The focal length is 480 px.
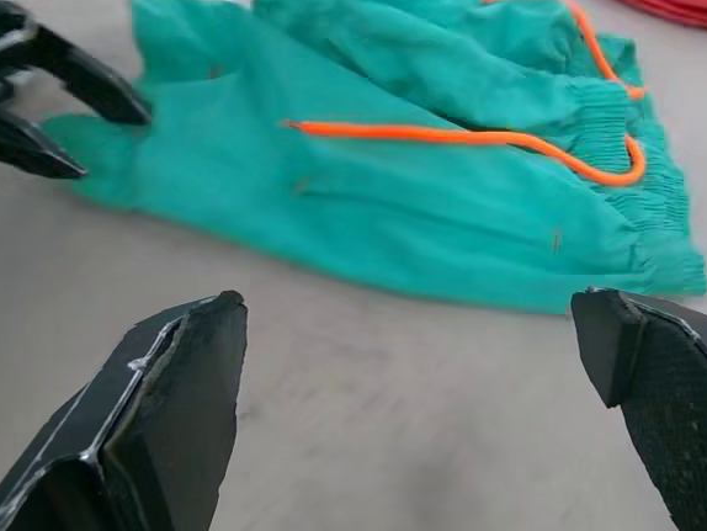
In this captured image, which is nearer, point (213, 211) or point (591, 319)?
point (591, 319)

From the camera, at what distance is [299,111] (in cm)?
23.8

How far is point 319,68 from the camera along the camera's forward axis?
9.63 inches

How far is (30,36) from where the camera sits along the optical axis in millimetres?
255

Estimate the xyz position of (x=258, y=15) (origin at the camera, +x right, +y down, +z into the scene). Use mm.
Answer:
(-54, -141, 269)

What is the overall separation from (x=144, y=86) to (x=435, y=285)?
0.216 m

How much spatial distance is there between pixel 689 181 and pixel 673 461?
0.238m

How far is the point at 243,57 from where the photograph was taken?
26.6cm

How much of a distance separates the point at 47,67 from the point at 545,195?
27.3 centimetres

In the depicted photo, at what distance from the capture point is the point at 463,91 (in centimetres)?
23.8

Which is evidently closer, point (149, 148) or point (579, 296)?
point (579, 296)

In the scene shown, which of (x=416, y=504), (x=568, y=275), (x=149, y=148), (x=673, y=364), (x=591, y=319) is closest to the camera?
(x=673, y=364)

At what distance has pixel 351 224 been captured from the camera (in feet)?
0.738

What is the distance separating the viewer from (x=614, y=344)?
0.275ft

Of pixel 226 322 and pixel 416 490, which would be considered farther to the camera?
pixel 416 490

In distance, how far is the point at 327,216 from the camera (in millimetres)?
228

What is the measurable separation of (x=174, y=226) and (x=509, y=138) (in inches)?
6.69

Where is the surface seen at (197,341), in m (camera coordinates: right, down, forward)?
(-0.024, 0.012, 0.074)

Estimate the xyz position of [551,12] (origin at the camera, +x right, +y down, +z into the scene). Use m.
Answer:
(0.111, -0.141, 0.261)

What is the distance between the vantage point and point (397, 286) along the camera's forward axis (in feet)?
0.706

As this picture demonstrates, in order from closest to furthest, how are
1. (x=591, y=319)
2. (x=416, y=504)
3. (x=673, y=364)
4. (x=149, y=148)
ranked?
(x=673, y=364) < (x=591, y=319) < (x=416, y=504) < (x=149, y=148)

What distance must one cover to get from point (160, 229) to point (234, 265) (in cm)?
4.7

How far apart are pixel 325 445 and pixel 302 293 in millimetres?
67
